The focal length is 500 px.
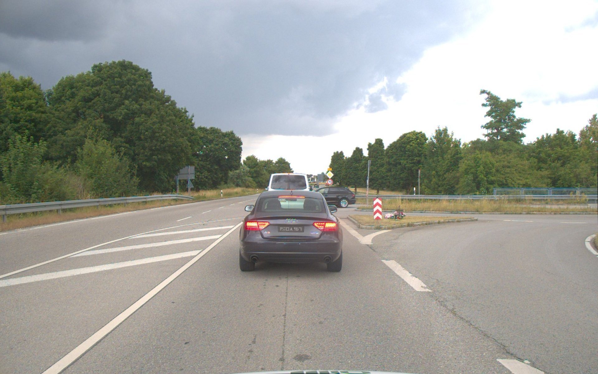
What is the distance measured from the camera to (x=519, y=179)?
4328 cm

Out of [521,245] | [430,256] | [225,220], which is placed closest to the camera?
[430,256]

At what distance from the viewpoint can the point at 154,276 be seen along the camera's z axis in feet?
27.4

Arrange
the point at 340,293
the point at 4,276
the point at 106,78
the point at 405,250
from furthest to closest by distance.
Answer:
the point at 106,78, the point at 405,250, the point at 4,276, the point at 340,293

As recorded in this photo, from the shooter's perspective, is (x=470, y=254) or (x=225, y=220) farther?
(x=225, y=220)

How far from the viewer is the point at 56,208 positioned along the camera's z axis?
20321 mm

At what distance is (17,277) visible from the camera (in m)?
8.19

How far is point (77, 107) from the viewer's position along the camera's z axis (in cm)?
4561

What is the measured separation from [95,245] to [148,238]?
1.88 m

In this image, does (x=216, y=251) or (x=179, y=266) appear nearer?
(x=179, y=266)

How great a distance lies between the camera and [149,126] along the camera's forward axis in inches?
1641

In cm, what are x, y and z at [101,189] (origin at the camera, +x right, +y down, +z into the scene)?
(-1219, 33, 3029)

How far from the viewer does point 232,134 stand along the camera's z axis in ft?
262

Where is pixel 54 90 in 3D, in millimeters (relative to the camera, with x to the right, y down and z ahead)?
(-24049, -8623, 48521)

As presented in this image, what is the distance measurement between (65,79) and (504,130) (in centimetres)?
4367

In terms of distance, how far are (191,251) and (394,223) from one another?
9.17m

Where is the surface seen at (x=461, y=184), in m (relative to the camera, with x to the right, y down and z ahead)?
(13.71, 0.05, 43.86)

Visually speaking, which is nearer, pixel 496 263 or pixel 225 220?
pixel 496 263

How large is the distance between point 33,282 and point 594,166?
6209cm

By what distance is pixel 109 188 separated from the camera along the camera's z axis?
3059 cm

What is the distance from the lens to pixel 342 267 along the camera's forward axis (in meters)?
8.71

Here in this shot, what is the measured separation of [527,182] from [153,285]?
42.4 metres

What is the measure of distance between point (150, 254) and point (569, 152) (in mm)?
63389
